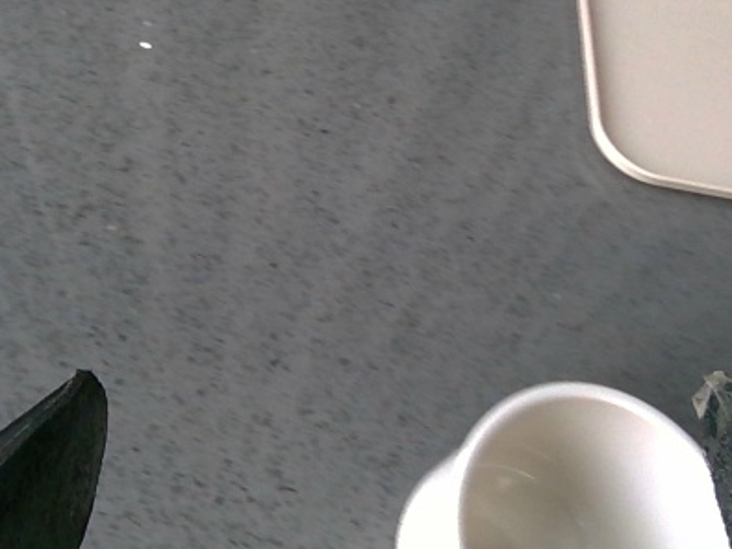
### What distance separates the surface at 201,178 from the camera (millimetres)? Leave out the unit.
338

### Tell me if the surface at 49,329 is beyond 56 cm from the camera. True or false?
False.

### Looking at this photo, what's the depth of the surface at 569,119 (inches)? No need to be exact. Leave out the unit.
16

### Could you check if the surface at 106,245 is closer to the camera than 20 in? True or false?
True.

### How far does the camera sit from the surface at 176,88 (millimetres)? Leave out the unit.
359

